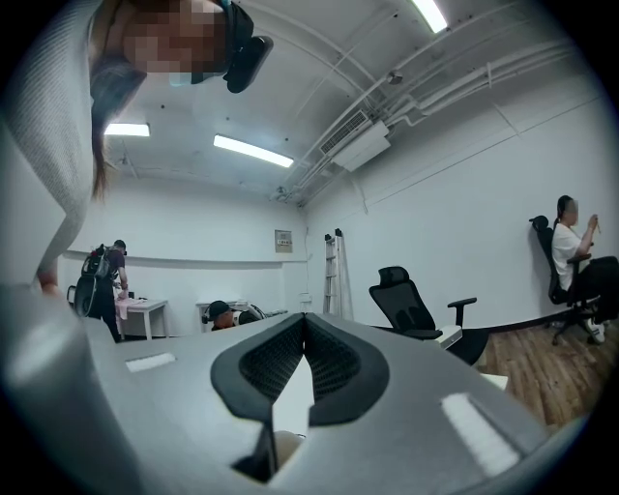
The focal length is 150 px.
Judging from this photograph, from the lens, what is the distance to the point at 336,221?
283.8cm

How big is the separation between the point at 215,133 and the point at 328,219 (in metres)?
2.583

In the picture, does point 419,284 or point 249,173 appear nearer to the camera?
point 419,284

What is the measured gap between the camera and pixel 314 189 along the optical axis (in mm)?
3299

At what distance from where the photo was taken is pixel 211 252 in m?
2.330

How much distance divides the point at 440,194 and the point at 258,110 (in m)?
2.676

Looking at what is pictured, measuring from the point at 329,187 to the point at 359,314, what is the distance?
257.6cm

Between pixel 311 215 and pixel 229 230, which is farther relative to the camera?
pixel 311 215

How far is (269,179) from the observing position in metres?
2.939

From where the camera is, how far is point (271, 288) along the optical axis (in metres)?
2.834

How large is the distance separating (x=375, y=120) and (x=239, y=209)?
9.249ft

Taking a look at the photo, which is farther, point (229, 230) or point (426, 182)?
point (229, 230)

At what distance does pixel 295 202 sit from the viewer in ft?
12.036

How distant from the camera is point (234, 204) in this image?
109.15 inches

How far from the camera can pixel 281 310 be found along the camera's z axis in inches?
110.40

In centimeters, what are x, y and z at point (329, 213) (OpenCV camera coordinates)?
(47.8, -63.1, 300.9)

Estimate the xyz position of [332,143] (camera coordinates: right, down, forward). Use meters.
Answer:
(0.370, -1.433, 1.855)

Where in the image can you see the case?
(275, 450)
